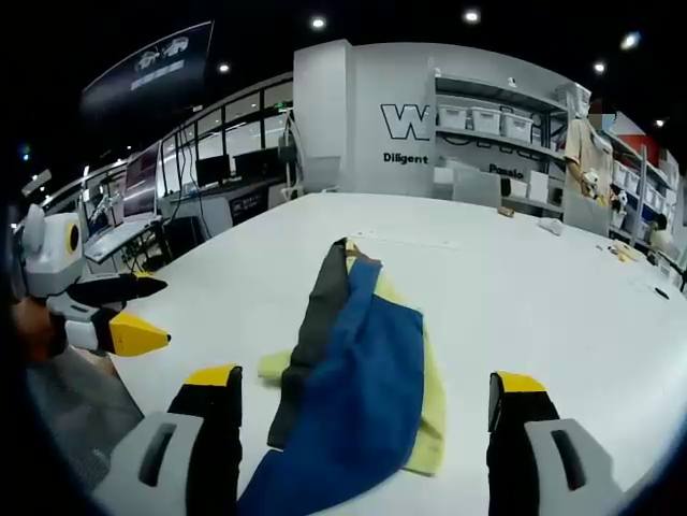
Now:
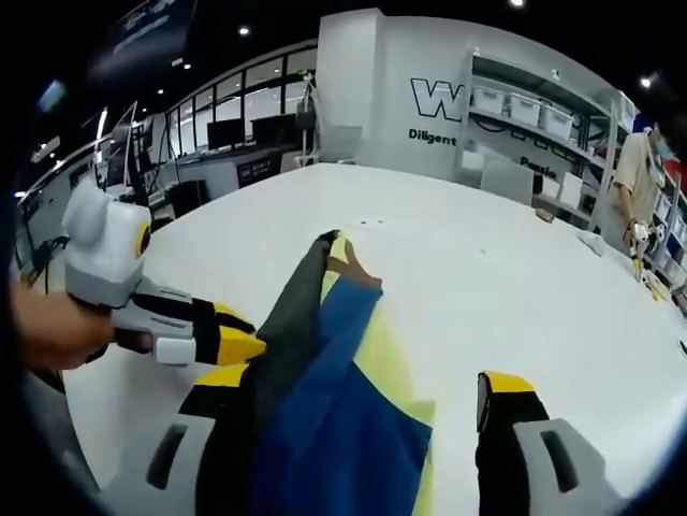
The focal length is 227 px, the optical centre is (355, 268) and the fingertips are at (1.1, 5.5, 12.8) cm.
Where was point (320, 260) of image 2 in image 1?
[340, 254]
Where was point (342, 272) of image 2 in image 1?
[357, 256]
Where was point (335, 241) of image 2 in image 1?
[346, 243]
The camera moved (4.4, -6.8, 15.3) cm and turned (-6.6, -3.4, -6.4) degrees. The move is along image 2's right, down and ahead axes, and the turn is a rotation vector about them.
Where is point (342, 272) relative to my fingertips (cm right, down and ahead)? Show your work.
In image 1: (357, 256)
Lens distortion: small
Corrected for the turn = (357, 256) rotated by (6.6, 3.4, 6.4) degrees = (373, 231)
Disparity in y = 231 - 272 = -41 px
Pixels from centre = 231 - 268 = -37 px
Depth = (focal length · move down - pixels from centre · move ahead) / disparity = (227 · (-6.8) - (-37) · 15.3) / (-41) = (-1543.6 - (-566.1)) / (-41) = -977.5 / (-41) = 23.8 cm
Right of the camera = (x - centre x) · depth / focal length = (342 - 355) · 23.8 / 227 = -1.4 cm
Down from the camera = (y - centre y) · depth / focal length = (272 - 268) · 23.8 / 227 = 0.4 cm
From the fingertips = (right, down, depth) - fingertips = (-1.4, 0.4, 23.8) - (1.1, 5.5, 12.8) = (-2.5, -5.1, 11.0) cm
Between the fingers? no
